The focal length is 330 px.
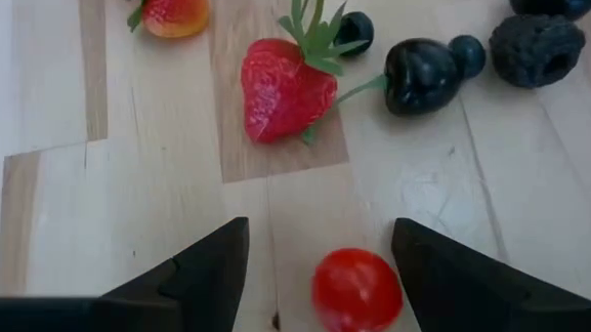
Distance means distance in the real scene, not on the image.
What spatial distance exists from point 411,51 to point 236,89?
0.061 meters

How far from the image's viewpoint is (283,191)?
11.3 cm

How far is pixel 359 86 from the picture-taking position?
0.120 metres

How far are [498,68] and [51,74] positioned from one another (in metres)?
0.167

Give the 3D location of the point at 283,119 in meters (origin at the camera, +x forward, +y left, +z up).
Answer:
(0.103, 0.004, 0.014)

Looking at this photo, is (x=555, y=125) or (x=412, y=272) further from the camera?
(x=555, y=125)

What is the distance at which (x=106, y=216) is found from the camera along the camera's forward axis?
0.116 metres

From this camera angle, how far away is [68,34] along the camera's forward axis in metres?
0.137

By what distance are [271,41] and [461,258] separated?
0.077 meters

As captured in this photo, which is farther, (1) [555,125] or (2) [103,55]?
(2) [103,55]

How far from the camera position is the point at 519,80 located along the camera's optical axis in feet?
0.354

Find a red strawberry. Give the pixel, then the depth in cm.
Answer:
[283, 86], 9.5 cm

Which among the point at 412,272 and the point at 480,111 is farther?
the point at 480,111

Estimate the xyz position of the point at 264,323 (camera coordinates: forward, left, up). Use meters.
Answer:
(0.104, 0.010, -0.050)

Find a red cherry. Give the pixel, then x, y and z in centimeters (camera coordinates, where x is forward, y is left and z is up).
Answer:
(357, 294), at (9.1, -1.7, -3.5)

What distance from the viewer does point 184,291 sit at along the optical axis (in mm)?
60

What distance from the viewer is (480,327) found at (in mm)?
63

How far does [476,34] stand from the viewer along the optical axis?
12.0cm

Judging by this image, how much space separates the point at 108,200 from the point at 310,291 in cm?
7.8
